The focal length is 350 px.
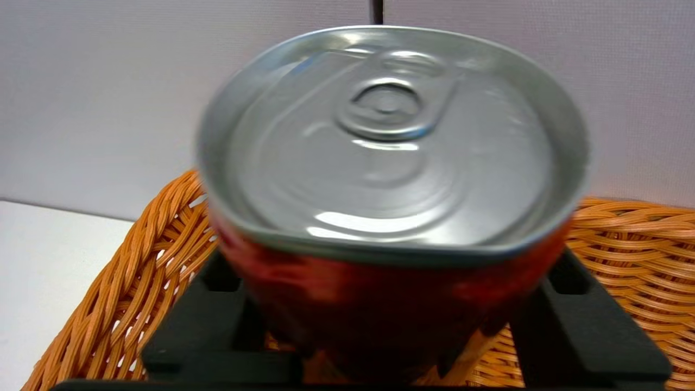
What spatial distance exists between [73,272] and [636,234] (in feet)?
0.995

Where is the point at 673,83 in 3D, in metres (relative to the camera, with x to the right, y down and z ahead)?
(0.088, -0.031, 0.096)

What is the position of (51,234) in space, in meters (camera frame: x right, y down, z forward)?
(-0.212, 0.026, 0.248)

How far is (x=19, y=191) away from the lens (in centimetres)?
25.4

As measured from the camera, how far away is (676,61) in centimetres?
9.1

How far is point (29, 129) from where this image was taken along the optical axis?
0.596 ft

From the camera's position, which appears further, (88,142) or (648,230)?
(88,142)

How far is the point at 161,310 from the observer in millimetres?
138

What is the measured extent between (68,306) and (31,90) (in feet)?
0.435

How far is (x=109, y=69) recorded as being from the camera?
134 millimetres

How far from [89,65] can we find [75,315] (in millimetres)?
93

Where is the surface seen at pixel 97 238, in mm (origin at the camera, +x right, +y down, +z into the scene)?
(-176, 28, 243)

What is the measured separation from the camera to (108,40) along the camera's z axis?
4.81 inches

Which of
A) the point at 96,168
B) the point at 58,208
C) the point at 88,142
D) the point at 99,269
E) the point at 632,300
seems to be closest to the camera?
the point at 632,300

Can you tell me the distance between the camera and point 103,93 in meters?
0.146

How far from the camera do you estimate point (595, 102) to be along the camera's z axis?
0.104 metres

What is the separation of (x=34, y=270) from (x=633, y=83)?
1.077 ft

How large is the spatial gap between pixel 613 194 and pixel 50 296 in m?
0.309

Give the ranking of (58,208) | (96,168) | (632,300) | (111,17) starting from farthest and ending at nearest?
1. (58,208)
2. (96,168)
3. (632,300)
4. (111,17)

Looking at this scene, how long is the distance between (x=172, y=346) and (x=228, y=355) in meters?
0.011

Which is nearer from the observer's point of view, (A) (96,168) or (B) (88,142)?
(B) (88,142)

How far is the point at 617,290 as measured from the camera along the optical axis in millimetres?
134

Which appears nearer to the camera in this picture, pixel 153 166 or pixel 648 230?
pixel 648 230
